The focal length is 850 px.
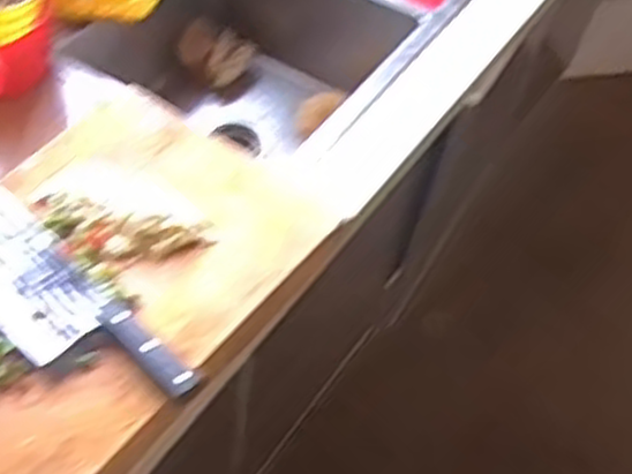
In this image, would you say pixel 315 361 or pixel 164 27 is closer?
pixel 164 27

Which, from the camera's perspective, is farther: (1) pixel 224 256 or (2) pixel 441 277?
(2) pixel 441 277

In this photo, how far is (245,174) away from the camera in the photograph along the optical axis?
0.889m

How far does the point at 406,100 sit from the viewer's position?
3.567ft

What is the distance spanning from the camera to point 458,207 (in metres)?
1.860

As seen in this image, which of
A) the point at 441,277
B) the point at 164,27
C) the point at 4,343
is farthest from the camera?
the point at 441,277

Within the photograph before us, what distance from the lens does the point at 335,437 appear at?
1.552 m

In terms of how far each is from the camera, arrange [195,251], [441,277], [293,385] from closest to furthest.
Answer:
1. [195,251]
2. [293,385]
3. [441,277]

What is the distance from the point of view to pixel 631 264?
1.928m

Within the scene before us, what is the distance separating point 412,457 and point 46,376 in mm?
976

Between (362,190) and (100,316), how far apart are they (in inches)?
14.17

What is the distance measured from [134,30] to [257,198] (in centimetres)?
48.7

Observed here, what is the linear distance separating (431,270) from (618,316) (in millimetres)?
382

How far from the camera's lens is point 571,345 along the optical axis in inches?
68.54

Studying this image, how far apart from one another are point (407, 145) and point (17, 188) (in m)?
0.461

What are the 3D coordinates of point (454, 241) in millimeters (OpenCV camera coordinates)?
(273, 9, 1811)

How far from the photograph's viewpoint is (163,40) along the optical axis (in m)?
1.263

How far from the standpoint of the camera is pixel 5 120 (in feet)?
3.295

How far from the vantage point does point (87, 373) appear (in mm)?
730

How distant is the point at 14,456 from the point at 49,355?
0.092 m

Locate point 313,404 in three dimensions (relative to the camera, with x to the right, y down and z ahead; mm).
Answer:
(-11, 299, 1547)

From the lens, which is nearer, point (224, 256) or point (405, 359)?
point (224, 256)

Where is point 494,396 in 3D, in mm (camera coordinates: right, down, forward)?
(314, 290, 1633)
